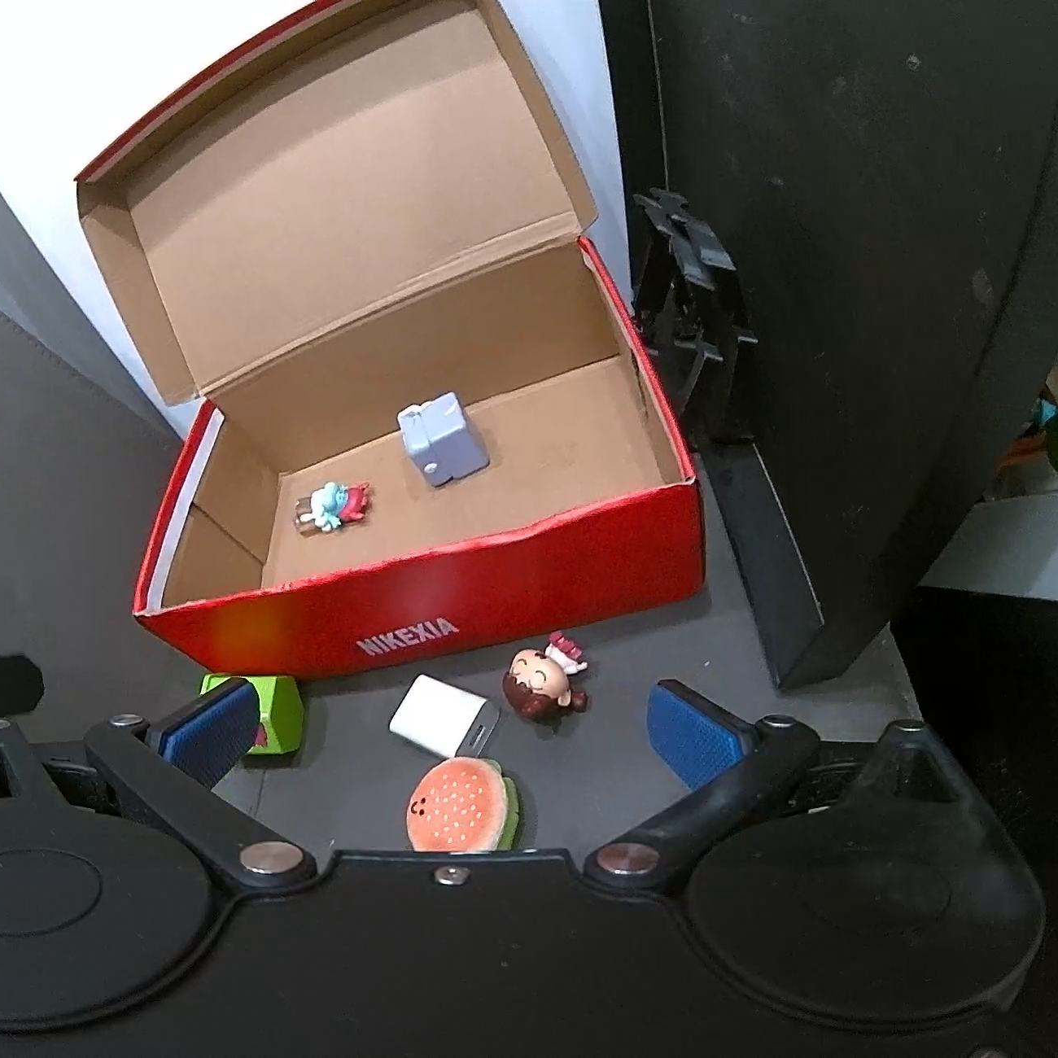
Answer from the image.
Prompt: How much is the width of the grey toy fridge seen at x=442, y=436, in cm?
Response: My estimate is 4.7 cm.

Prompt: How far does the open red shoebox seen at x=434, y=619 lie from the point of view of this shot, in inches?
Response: It's roughly 12.5 in from the lens.

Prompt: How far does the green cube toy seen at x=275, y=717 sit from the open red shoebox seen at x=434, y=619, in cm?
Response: 11.7 cm or so.

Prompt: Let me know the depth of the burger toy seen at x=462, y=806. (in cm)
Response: Looks like 26.2 cm.

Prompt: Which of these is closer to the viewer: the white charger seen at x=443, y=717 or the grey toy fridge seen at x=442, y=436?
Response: The white charger is nearer the lens.

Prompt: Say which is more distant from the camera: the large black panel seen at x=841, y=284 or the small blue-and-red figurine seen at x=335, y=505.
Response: That's the small blue-and-red figurine.

